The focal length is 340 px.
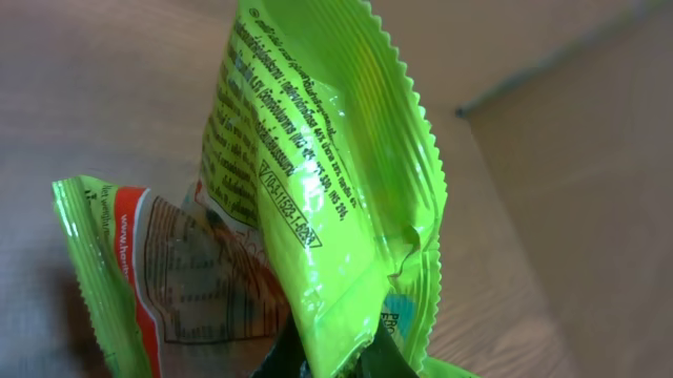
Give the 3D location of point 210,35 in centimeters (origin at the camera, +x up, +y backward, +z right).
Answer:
(13.3, -29.5, -10.7)

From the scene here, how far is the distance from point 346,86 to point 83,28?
23.3cm

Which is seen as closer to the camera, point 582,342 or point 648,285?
point 648,285

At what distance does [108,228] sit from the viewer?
117 mm

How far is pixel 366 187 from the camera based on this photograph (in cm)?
8.2

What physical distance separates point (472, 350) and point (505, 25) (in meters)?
0.431

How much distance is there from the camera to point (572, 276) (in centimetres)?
56.2

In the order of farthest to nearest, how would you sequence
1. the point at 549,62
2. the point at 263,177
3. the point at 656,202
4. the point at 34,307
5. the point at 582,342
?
the point at 549,62, the point at 582,342, the point at 656,202, the point at 34,307, the point at 263,177

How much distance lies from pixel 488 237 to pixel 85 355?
506 millimetres

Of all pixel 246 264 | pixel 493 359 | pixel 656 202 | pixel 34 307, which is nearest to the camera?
pixel 246 264

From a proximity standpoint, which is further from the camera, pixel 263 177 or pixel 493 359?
pixel 493 359

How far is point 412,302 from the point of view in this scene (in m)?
0.090

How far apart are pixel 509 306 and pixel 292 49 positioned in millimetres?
511

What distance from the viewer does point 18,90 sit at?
18.3 cm

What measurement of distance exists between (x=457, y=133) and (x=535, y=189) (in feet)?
0.552

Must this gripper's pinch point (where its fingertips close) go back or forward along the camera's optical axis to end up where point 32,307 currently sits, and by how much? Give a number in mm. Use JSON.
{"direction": "forward", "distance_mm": 57}

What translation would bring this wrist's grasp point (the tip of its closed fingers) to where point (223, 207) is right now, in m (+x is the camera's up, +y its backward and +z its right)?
(0.029, -0.002, -0.031)

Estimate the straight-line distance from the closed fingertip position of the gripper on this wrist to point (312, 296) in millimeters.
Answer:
33

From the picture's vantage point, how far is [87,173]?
0.189 m

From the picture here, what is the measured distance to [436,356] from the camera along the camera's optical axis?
326 mm

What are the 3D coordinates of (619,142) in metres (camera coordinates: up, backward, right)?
(0.071, -0.529, 0.449)

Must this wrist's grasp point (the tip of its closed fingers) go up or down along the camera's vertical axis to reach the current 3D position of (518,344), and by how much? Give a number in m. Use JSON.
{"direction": "down", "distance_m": 0.174}

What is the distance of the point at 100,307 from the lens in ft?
0.386

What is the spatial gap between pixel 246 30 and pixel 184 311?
8.7 centimetres

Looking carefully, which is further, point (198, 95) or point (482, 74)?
point (482, 74)

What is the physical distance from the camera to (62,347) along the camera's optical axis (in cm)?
15.3

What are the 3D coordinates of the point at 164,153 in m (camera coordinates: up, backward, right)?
(0.022, -0.224, -0.111)
